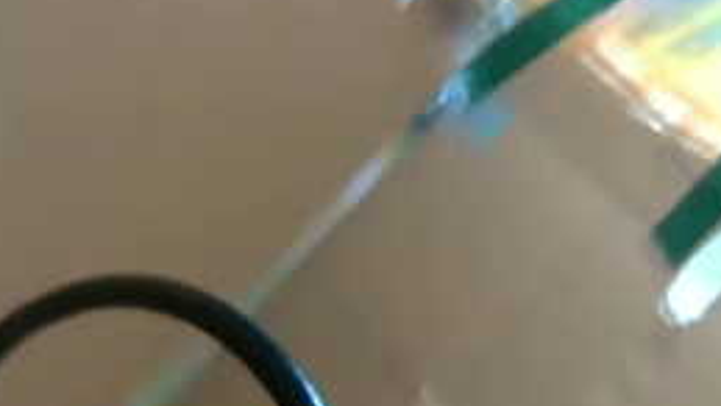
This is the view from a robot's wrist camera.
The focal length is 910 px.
[request] Depth to the point at (70, 148), please. (in centimeters) Roughly is fine.
[reply] approximately 61 cm
[request] What's the camera depth reading for the point at (73, 193)? (in centimeters) Roughly is fine.
[reply] approximately 65 cm
[request] How far back from the lens is the point at (43, 6)? (in centimeters) Roughly is fine.
[reply] approximately 51 cm
[request] What's the spatial distance between the point at (73, 193) and the point at (619, 218)? (in centimeters) Roughly is fine.
[reply] approximately 65 cm
[request] Let me know whether the point at (719, 65) is farther from the camera than 200 cm. Answer yes or no.
[reply] no
